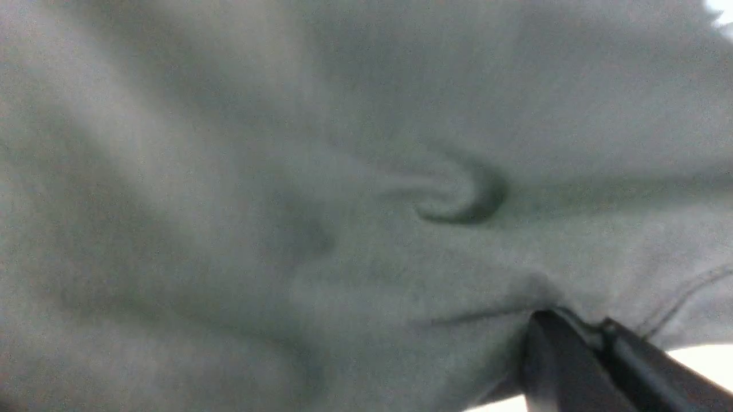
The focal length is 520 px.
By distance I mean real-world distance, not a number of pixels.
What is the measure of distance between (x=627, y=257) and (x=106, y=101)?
0.13 m

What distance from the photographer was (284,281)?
0.455ft

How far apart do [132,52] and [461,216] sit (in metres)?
0.09

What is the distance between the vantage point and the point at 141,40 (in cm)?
12.6

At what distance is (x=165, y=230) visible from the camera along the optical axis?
13.7 cm

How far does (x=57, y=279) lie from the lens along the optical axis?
135 millimetres

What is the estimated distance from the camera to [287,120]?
0.428 feet

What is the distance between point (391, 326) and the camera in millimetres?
134

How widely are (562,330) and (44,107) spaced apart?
13.2cm

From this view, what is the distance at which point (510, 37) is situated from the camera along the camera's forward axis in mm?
123

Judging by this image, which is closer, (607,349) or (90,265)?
(607,349)

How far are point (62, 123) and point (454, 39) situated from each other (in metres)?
0.10

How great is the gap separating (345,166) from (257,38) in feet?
0.12

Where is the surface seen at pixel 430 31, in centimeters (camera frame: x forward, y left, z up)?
(12.3, -1.3, 4.3)

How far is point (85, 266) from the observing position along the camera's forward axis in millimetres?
137

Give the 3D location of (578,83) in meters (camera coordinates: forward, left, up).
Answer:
(0.125, -0.048, 0.032)

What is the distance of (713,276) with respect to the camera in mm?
124

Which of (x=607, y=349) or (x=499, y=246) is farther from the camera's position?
(x=499, y=246)

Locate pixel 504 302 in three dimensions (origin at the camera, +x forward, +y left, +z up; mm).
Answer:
(127, -31, -21)

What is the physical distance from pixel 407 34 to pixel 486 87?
23mm

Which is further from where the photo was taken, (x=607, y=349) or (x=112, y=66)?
(x=112, y=66)
